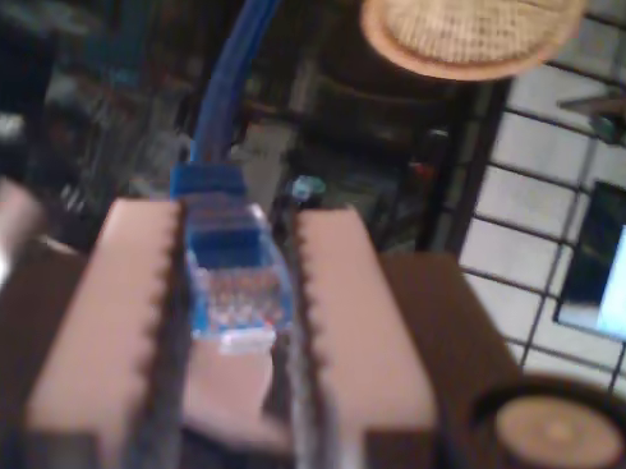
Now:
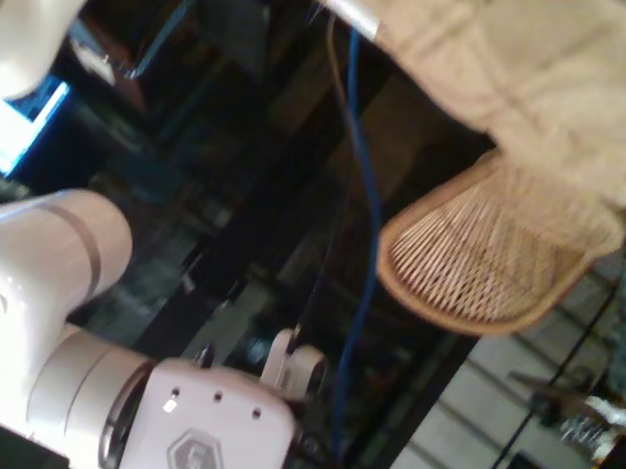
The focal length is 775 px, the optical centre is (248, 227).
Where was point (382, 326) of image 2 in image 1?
[407, 111]
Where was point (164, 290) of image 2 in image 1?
[172, 159]
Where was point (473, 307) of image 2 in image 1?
[493, 49]
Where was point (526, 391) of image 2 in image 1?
[582, 117]
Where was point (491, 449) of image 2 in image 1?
[564, 190]
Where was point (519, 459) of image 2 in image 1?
[600, 187]
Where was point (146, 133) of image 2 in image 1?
[79, 6]
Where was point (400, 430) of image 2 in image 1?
[461, 206]
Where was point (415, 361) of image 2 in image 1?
[454, 133]
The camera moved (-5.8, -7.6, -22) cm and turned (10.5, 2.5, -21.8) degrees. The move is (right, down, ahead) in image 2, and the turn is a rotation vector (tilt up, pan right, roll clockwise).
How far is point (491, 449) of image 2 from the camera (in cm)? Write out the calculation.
Match in image 1: (564, 190)
Lens distortion: small
Corrected for the turn = (564, 190) rotated by (-10.5, -2.5, 21.8) degrees = (497, 444)
Shift in x = 497 - 491 = 6 px, too small to triangulate
Depth by eye ≈ 253.1 cm
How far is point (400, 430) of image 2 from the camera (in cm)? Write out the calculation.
Match in image 1: (461, 206)
Lens distortion: small
Corrected for the turn = (461, 206) rotated by (-10.5, -2.5, 21.8) degrees = (395, 421)
Shift in y = 421 - 430 = -9 px, too small to triangulate
Depth by eye ≈ 264.2 cm
